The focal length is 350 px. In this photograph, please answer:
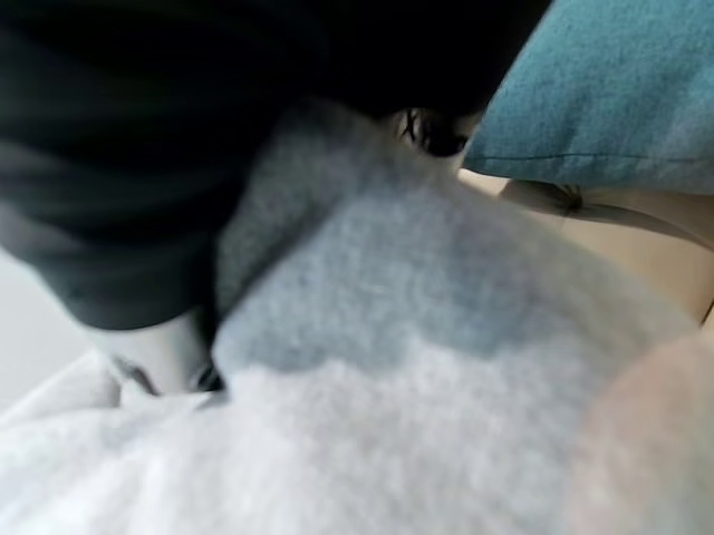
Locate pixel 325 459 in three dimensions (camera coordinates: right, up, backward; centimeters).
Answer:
(-0.3, -3.0, -6.1)

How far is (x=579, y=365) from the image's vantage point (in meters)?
0.060

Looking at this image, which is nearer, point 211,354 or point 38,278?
point 38,278

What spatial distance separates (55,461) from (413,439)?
0.079 m

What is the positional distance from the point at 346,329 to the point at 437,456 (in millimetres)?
27

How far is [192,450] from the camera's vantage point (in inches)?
2.77

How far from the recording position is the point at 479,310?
0.215 feet

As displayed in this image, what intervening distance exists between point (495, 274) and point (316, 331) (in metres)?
0.036

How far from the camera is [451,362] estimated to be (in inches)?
2.59

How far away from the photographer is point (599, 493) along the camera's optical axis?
5.4 cm

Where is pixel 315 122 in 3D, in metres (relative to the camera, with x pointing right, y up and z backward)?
(-0.005, 0.031, -0.068)

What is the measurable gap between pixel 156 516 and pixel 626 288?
9.9cm

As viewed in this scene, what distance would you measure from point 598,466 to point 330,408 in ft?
0.144

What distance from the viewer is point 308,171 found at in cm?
6.8

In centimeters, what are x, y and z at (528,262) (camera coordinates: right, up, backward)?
(3.6, 0.4, -6.7)

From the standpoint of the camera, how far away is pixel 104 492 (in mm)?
72

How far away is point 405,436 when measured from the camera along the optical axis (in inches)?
2.45

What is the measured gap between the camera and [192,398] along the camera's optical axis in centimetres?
7.9
